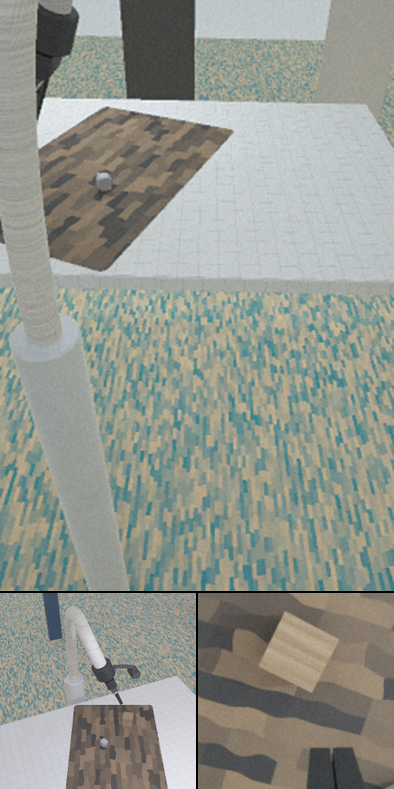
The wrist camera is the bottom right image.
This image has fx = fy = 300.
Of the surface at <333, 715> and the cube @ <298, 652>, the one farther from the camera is the surface at <333, 715>.
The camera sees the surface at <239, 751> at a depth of 26.1cm.
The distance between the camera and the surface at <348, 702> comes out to 25.7cm.
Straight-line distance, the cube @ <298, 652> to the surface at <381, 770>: 13.7cm.
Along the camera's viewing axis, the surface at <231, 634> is 24.4cm out.
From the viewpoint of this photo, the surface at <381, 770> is 26.8cm away.
